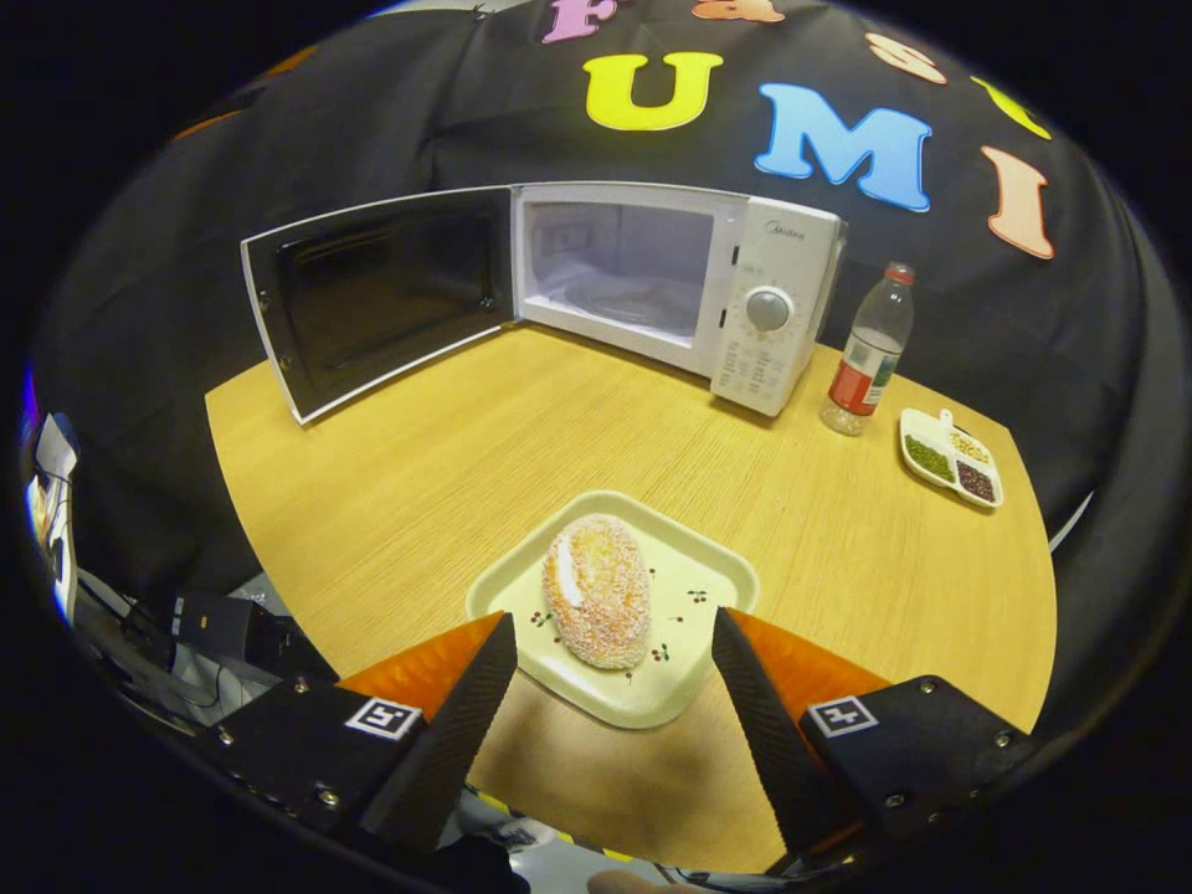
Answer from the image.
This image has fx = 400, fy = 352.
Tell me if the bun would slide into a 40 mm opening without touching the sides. nope
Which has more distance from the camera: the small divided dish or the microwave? Of the two, the microwave and the small divided dish, the farther is the small divided dish.
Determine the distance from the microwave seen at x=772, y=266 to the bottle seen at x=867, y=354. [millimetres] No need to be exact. The vector from the microwave to the bottle has a length of 150 mm.
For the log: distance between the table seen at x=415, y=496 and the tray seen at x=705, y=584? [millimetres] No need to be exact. A straight line from the table to the tray would be 231 mm long.
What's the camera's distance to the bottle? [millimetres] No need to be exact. The range from the camera to the bottle is 338 mm.
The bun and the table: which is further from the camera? Of the bun and the table, the one sitting further away is the table.
